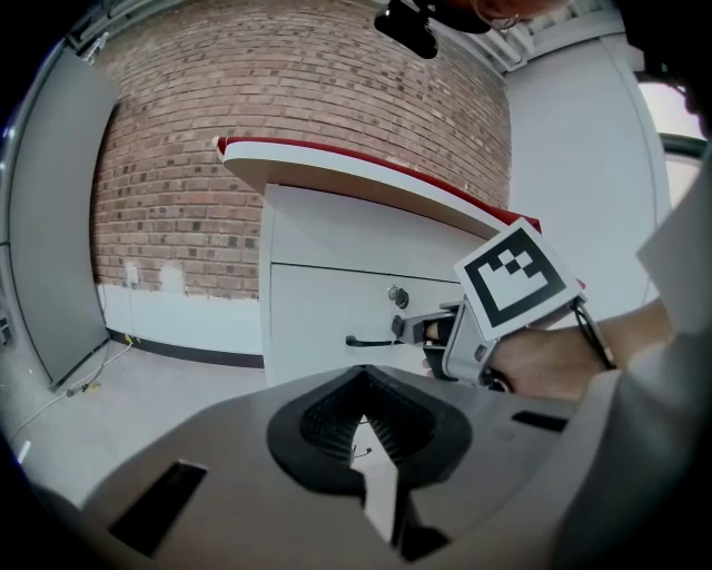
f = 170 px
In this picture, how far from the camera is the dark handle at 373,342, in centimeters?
Looks like 21.5 centimeters.
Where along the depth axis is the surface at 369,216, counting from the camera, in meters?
Estimated at 0.173 meters.
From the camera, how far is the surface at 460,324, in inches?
Depth: 4.5 inches.
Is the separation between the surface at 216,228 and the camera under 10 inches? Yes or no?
No.
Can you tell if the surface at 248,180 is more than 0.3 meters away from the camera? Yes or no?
No.
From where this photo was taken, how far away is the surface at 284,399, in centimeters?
Close to 6.1 centimeters.
